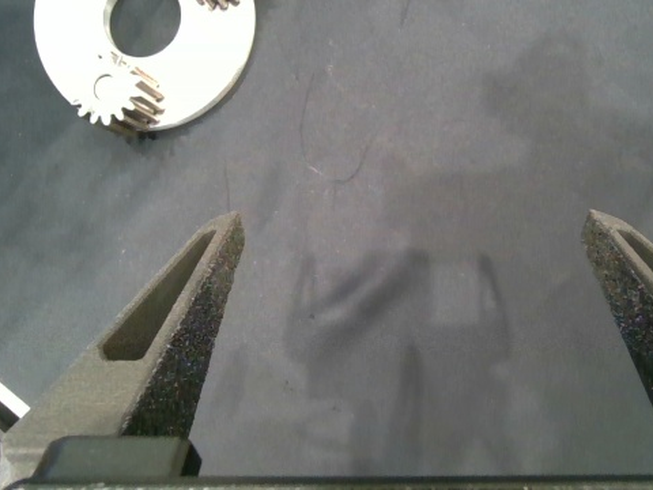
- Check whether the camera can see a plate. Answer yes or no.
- Yes
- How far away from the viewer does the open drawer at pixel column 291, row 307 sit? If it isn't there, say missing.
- missing
